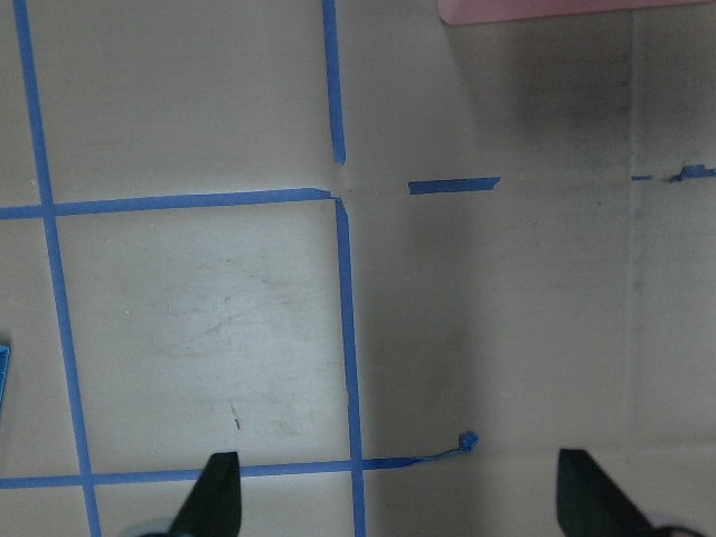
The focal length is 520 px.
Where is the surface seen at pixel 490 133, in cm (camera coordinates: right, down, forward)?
(9.9, -10.7, 42.1)

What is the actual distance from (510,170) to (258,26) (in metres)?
0.229

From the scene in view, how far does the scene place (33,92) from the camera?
41.0 centimetres

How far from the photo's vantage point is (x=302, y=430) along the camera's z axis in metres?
0.462

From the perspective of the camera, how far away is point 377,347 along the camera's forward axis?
0.452 meters

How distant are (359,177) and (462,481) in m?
0.287

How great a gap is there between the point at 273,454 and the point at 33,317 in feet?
0.776

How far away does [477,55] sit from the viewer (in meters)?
0.410

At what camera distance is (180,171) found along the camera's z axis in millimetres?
423

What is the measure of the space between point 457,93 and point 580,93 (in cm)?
9.9

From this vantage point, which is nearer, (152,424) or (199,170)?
(199,170)

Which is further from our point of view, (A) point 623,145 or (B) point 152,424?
(B) point 152,424

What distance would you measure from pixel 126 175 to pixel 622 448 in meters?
0.489

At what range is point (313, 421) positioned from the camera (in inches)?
18.16

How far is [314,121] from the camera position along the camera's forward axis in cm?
41.8

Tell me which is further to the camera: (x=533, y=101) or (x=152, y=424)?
(x=152, y=424)

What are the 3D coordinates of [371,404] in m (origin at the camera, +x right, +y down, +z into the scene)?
(0.004, 0.121, 0.460)

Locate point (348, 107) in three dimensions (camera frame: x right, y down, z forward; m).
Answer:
(-0.015, -0.126, 0.416)

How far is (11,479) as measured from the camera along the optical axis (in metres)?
0.465

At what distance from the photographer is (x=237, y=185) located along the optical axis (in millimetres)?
426

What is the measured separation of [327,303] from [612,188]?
255mm
